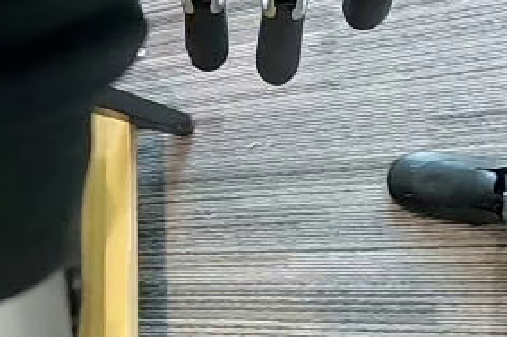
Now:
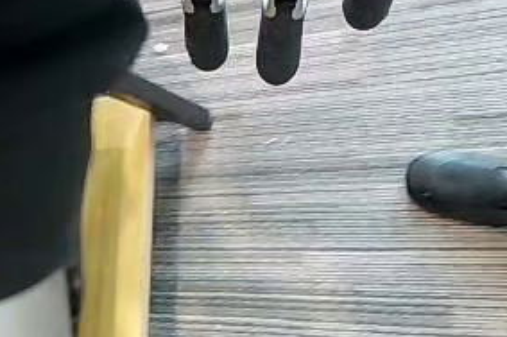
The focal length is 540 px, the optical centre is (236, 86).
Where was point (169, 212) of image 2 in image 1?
[155, 217]
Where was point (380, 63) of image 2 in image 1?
[359, 65]
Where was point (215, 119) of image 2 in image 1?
[198, 123]
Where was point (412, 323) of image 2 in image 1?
[398, 321]
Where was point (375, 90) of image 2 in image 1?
[354, 92]
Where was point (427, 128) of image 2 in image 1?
[406, 128]
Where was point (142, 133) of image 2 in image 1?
[123, 141]
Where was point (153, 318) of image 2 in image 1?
[143, 322]
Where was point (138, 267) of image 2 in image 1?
[125, 273]
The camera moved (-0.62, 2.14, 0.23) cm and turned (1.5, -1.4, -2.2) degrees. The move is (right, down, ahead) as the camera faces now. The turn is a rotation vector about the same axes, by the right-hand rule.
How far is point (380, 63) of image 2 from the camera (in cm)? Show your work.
In image 1: (359, 65)
Lens distortion: small
With the camera's turn undone = (359, 65) rotated by (-1.5, 1.4, 2.2) degrees = (373, 84)
Disparity in y = 84 − 63 = 21 px
Pixels from centre = 84 − 86 = -2 px
Depth = (focal length × move down − pixels from centre × move ahead) / disparity = (540 × 2.14 − (-2) × 0.23) / 21 = (1155.6 − (-0.46)) / 21 = 1156.06 / 21 = 55.1 cm
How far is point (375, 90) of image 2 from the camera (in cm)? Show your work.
In image 1: (354, 92)
Lens distortion: small
With the camera's turn undone = (354, 92) rotated by (-1.5, 1.4, 2.2) degrees = (367, 111)
Disparity in y = 111 − 90 = 21 px
Pixels from centre = 111 − 86 = 25 px
Depth = (focal length × move down − pixels from centre × move ahead) / disparity = (540 × 2.14 − 25 × 0.23) / 21 = (1155.6 − 5.75) / 21 = 1149.85 / 21 = 54.8 cm
